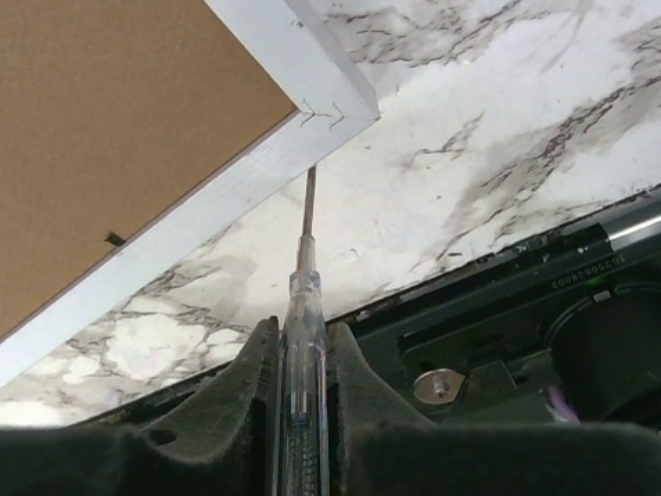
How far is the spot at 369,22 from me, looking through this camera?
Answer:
Roughly 179 millimeters.
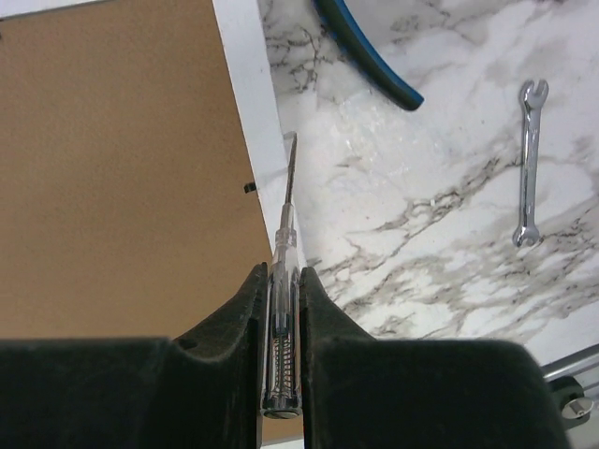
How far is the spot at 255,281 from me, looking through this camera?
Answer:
Roughly 125 millimeters.
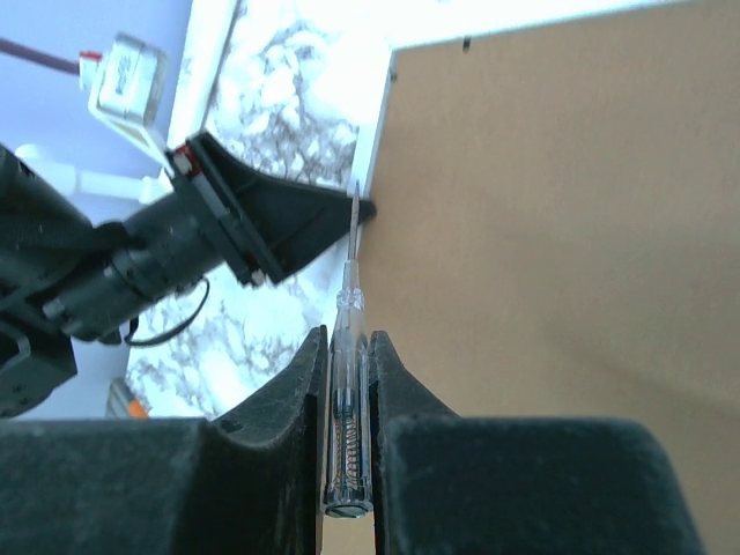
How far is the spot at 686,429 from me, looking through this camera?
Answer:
Roughly 188 millimeters.
